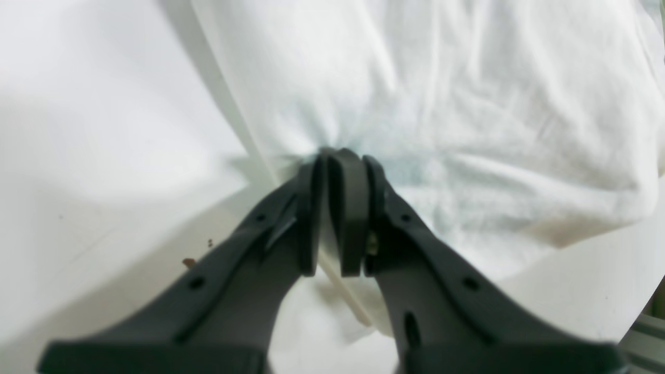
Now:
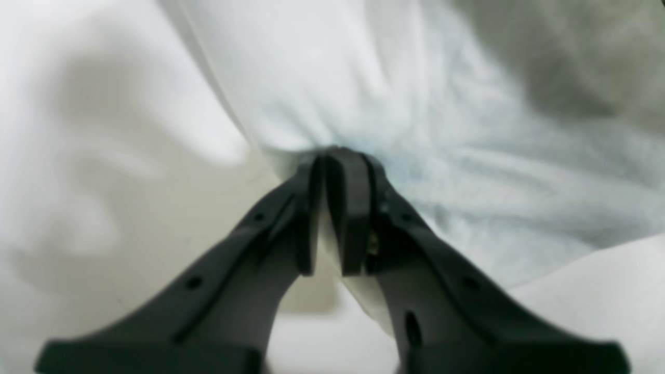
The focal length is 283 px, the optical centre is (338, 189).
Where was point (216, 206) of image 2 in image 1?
[226, 74]
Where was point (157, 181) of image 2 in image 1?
[162, 40]
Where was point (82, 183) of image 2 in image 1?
[72, 34]
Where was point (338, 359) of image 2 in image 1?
hidden
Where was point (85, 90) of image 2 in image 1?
out of view
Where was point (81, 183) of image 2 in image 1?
[71, 34]
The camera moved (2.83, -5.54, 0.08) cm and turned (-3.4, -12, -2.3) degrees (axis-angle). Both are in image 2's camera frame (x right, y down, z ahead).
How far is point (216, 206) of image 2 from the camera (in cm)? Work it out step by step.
In image 1: (226, 74)
Lens distortion: small
With the camera's turn undone = (226, 74) rotated by (3.4, 12, 2.3) degrees = (293, 58)
Parallax in y = 58 - 206 = -148 px
Pixels from centre = 58 - 189 = -131 px
Depth = (focal length * move down - pixels from centre * move ahead) / parallax = (283 * (-5.54) - (-131) * 0.08) / (-148) = (-1567.82 - (-10.48)) / (-148) = -1557.34 / (-148) = 10.5 cm
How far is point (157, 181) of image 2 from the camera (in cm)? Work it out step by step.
In image 1: (162, 40)
Lens distortion: small
With the camera's turn undone = (162, 40) rotated by (3.4, 12, 2.3) degrees = (237, 28)
Parallax in y = 28 - 181 = -153 px
Pixels from centre = 28 - 189 = -161 px
Depth = (focal length * move down - pixels from centre * move ahead) / parallax = (283 * (-5.54) - (-161) * 0.08) / (-153) = (-1567.82 - (-12.88)) / (-153) = -1554.94 / (-153) = 10.2 cm
